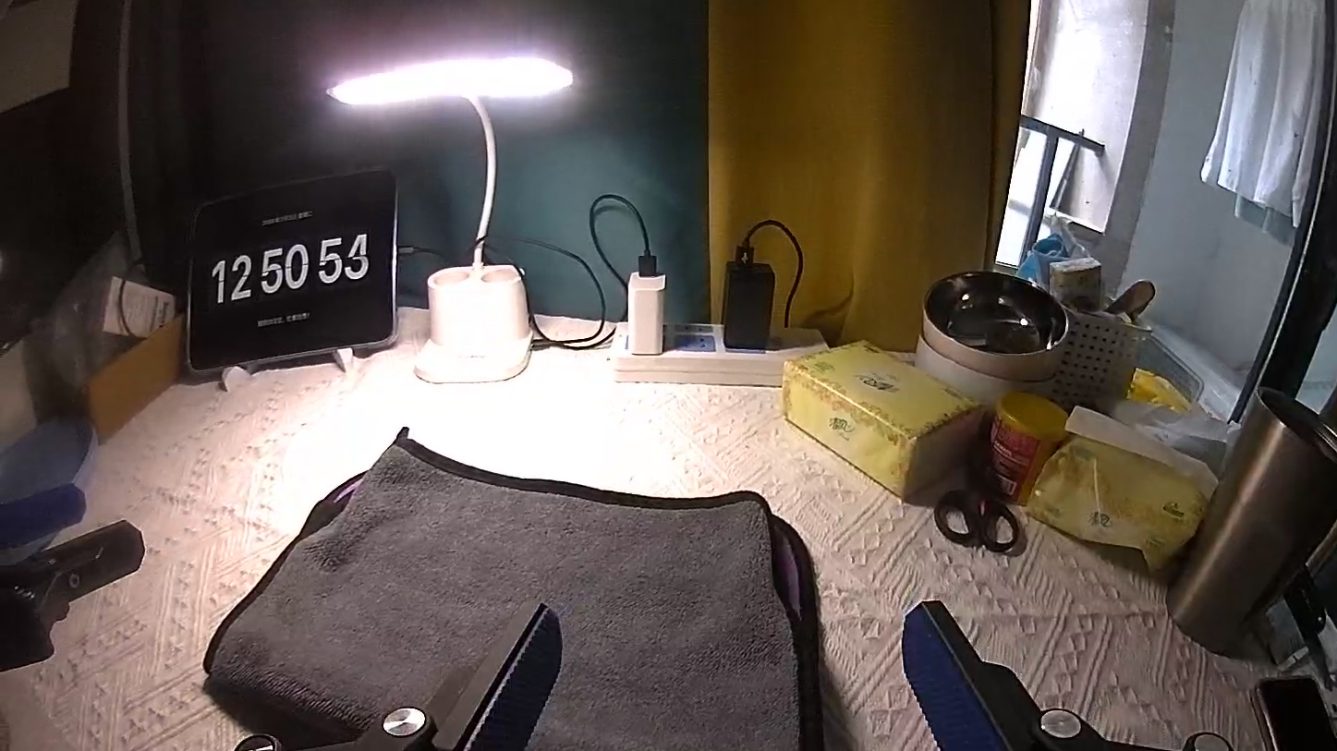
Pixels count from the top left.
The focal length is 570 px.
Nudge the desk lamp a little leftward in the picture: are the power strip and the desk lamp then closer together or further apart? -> Further apart
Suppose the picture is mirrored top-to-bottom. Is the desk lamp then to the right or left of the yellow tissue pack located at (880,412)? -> Left
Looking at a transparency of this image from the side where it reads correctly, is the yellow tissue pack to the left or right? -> Right
